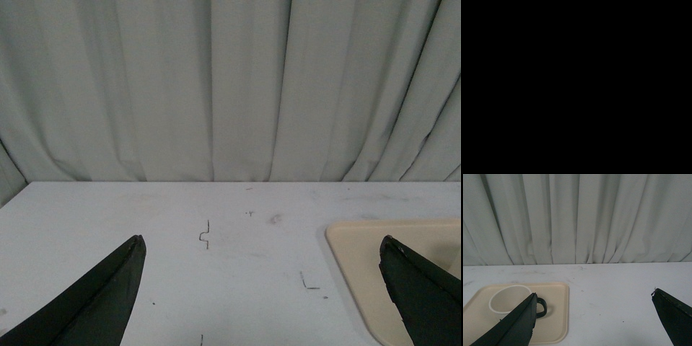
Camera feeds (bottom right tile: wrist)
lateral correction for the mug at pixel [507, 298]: left
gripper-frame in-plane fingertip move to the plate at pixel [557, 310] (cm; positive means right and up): -6.7, -26.4
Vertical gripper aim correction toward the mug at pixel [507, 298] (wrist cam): down
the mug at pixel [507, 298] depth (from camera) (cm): 38.2
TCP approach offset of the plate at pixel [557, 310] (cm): 21.5
